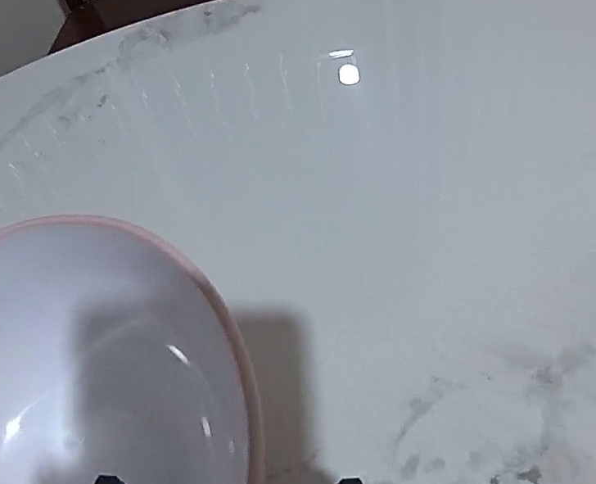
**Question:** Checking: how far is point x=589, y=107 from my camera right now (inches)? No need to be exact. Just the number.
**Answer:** 10

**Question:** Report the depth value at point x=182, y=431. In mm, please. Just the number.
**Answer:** 180

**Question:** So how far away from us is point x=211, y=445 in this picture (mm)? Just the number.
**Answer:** 175

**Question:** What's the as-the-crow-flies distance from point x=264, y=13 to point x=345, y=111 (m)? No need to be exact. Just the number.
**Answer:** 0.13

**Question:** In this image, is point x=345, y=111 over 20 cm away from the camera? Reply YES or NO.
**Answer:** YES

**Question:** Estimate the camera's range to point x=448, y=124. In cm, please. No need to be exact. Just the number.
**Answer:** 26

